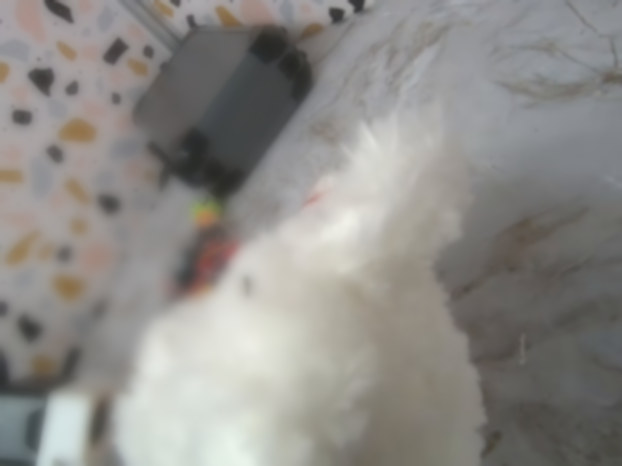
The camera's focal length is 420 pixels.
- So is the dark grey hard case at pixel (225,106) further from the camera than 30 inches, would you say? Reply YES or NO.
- NO
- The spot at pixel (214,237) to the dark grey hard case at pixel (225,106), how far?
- Close to 6.0 inches.
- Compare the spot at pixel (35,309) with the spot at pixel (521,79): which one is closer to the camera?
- Should be the spot at pixel (521,79).
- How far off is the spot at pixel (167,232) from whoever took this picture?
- 25.6 inches from the camera.
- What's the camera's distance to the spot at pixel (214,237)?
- 20.2 inches from the camera.
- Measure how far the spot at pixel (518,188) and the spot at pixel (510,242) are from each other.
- ~1.7 inches
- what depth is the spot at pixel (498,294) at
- About 11.6 inches from the camera.
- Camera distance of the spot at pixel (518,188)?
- Roughly 12.8 inches.
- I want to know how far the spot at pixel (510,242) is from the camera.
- 12.1 inches.
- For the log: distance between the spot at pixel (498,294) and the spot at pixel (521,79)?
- Just about 7.2 inches.
